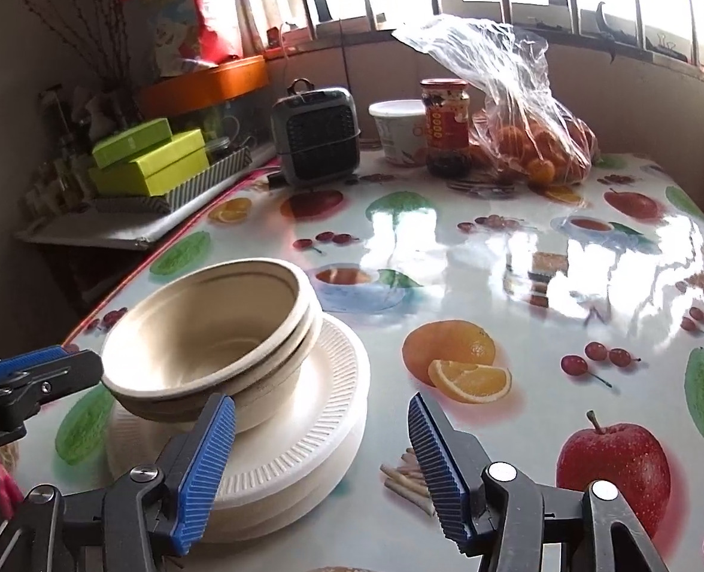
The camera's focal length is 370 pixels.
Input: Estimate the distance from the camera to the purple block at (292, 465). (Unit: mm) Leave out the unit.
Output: Not found.
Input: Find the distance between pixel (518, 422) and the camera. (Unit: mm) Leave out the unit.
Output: 191
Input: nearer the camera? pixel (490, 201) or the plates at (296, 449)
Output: plates at (296, 449)
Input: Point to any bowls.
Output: (212, 341)
